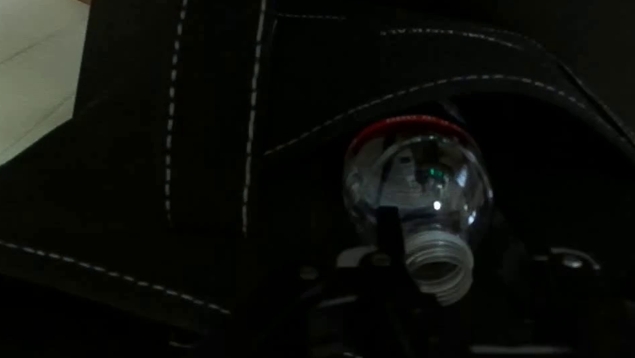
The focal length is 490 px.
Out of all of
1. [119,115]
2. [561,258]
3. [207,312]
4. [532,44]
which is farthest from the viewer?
[532,44]

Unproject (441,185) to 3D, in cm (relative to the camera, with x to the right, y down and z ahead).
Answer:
(4.8, 0.2, 18.7)

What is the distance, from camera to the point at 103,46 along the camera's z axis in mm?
423

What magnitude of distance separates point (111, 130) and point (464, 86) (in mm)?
172

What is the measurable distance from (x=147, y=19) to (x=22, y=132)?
0.695 ft

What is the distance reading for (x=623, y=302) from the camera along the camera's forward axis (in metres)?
0.097

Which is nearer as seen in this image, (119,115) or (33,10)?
(119,115)

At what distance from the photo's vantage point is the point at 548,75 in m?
0.241

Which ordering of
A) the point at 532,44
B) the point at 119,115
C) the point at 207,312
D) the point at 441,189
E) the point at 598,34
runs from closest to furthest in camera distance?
the point at 207,312 → the point at 441,189 → the point at 119,115 → the point at 532,44 → the point at 598,34

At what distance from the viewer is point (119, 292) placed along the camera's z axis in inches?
6.03

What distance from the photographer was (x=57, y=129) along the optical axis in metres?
0.288

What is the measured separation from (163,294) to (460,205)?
4.34 inches

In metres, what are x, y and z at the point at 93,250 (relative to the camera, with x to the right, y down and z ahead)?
(-0.071, 0.023, 0.163)

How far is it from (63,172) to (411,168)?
149 mm

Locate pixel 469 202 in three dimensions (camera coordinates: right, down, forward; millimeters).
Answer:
(60, 9, 188)

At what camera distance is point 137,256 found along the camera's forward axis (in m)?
0.164

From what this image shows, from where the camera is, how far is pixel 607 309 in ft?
0.308

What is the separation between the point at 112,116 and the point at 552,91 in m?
0.219

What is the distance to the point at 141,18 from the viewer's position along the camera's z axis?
40.9 cm

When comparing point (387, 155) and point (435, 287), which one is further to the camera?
point (387, 155)

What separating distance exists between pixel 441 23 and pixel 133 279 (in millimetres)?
245

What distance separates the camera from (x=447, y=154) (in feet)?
0.637

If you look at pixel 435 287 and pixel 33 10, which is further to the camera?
pixel 33 10
